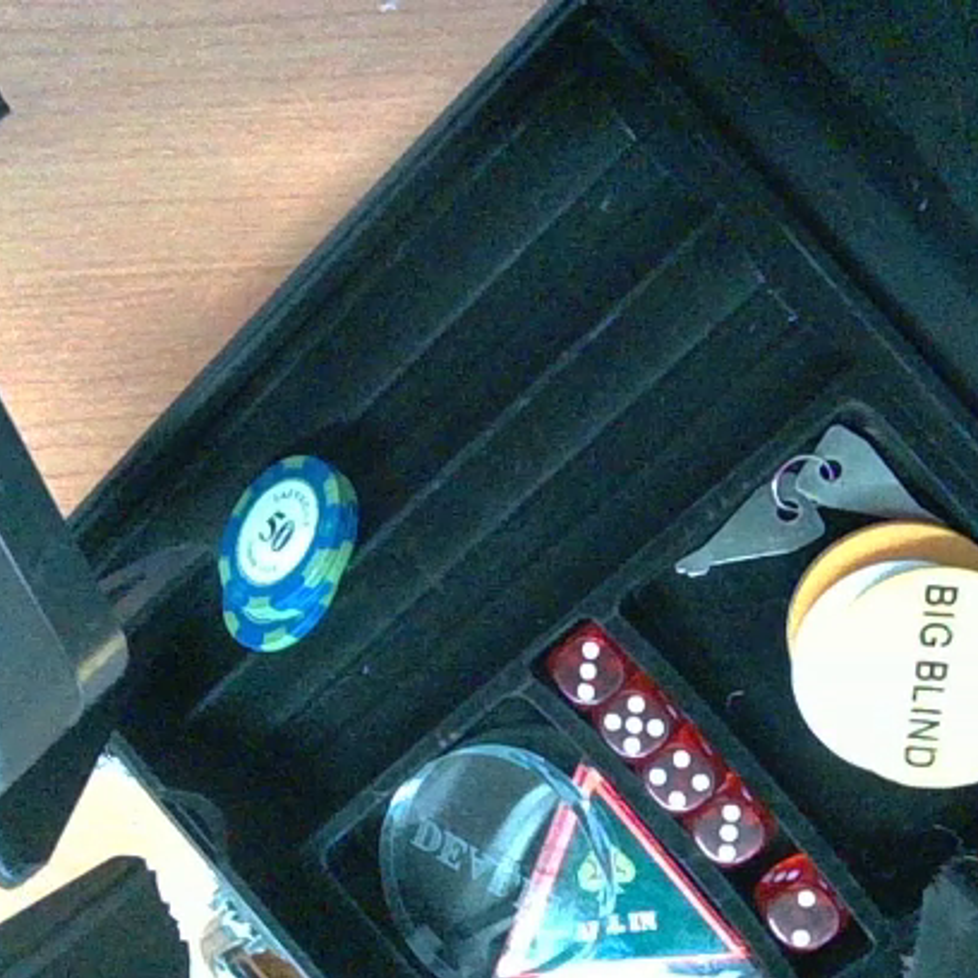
how far is the hand from the cream Big Blind disc at column 928, row 655 at the finger tips -> 13.0 centimetres
